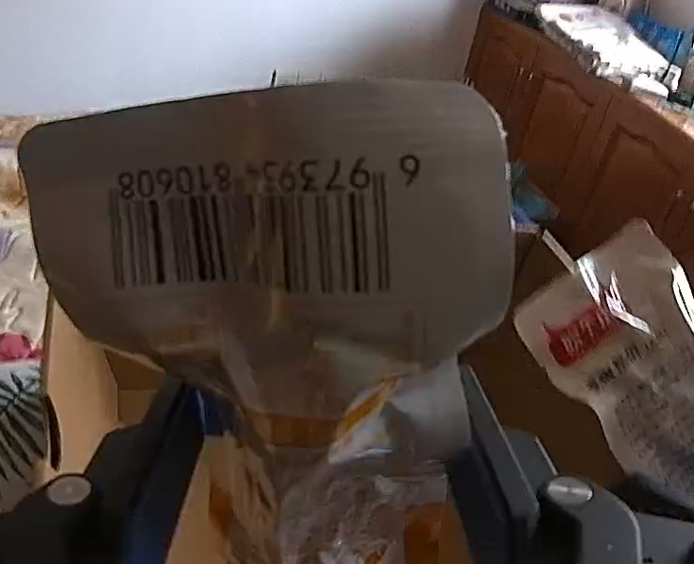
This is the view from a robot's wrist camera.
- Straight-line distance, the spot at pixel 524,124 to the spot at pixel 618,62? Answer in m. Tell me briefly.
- I'd say 0.46 metres.
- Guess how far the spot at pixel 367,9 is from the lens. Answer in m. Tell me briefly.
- Its depth is about 1.91 metres.
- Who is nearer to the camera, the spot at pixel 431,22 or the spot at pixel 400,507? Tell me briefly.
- The spot at pixel 400,507 is in front.
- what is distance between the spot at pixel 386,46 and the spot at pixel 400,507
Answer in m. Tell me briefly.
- Just about 2.14 metres.
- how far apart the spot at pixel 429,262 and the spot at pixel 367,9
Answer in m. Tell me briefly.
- It's about 2.07 metres.
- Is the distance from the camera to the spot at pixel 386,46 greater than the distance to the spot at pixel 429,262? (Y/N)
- Y
